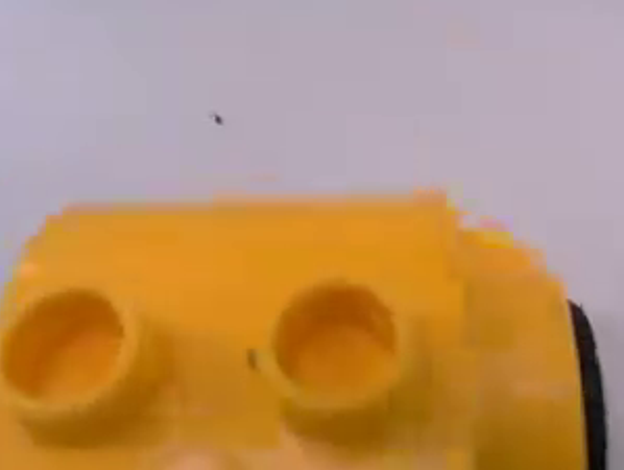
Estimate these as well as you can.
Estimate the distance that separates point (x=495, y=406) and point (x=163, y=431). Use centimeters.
approx. 2.8 centimetres
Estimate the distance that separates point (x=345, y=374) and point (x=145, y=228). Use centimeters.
approx. 2.6 centimetres
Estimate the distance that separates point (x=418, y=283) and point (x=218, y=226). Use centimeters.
approx. 2.1 centimetres
